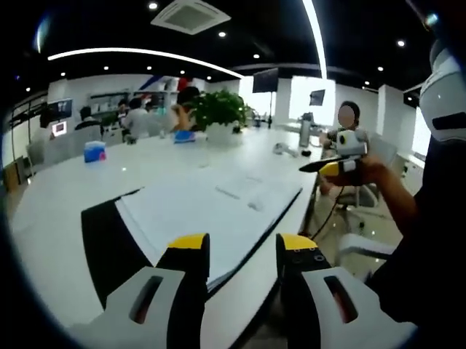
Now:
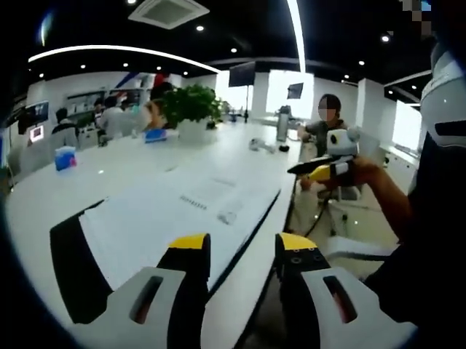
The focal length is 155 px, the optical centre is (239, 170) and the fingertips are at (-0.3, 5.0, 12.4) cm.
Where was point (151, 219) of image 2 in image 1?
[185, 207]
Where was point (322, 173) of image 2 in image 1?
[331, 169]
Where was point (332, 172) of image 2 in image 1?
[340, 169]
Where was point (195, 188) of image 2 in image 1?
[224, 185]
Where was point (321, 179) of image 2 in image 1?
[330, 175]
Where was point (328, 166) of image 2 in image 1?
[336, 163]
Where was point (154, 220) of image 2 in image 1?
[188, 209]
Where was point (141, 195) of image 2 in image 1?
[176, 187]
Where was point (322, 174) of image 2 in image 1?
[331, 170]
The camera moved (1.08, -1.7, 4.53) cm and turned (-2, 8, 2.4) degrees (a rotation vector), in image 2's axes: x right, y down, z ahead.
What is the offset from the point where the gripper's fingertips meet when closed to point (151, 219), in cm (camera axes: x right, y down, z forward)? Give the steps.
In image 1: (185, 207)
Lens distortion: too large to triangulate
Depth ≈ 22.8 cm
Right of the camera ≈ -15.6 cm
Down from the camera ≈ 8.6 cm
From the fingertips = (right, down, depth) − fingertips = (-15.6, 8.6, 22.8) − (-0.3, 5.0, 12.4) = (-15.3, 3.6, 10.4) cm
Between the fingers? no
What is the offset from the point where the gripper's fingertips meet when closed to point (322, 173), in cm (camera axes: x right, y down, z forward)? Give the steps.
In image 1: (331, 169)
Lens distortion: too large to triangulate
Depth ≈ 27.3 cm
Right of the camera ≈ 16.4 cm
Down from the camera ≈ 0.7 cm
From the fingertips = (right, down, depth) − fingertips = (16.4, 0.7, 27.3) − (-0.3, 5.0, 12.4) = (16.7, -4.3, 14.9) cm
Between the fingers? no
